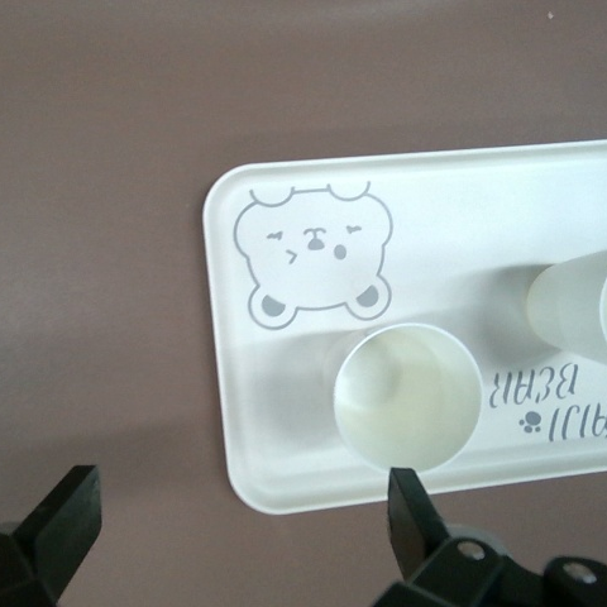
How far to go forward till I'm level with the tray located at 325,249? (Unit: mm) Just the number. Answer: 162
How far to go forward till I'm level with the cup located at 406,380? (Unit: mm) Just the number. Answer: 162
Which way should you move, and how far in each direction, so you point directly at the tray? (Unit: mm) Answer: 43 right, then 87 up
Please state the horizontal and vertical adjustment that aligns the gripper's axis with the cup located at 406,380. (Unit: mm) Answer: 98 right, then 1 up
